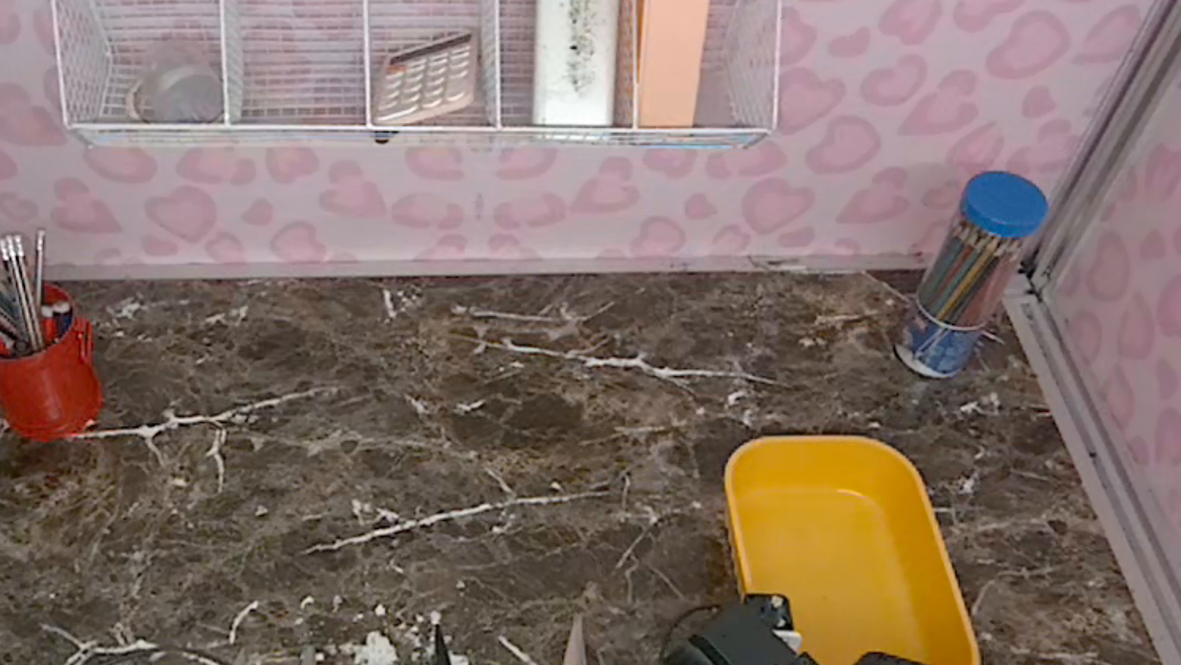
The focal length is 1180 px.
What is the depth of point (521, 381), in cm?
113.9
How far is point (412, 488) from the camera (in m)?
1.067
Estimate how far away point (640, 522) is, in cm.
104.4
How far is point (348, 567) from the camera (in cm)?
101.1
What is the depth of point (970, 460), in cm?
108.3
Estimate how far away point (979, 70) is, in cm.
110.4
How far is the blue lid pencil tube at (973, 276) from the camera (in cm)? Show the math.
Opposite edges: (921, 379), (1025, 172)
Actual size ≈ 21.7 cm
Apparent size = √((1025 − 921)² + (379 − 172)²) = 232 px
Distance from the camera = focal length × actual size ÷ apparent size = 1180 × 21.7 ÷ 232 = 110.4 cm
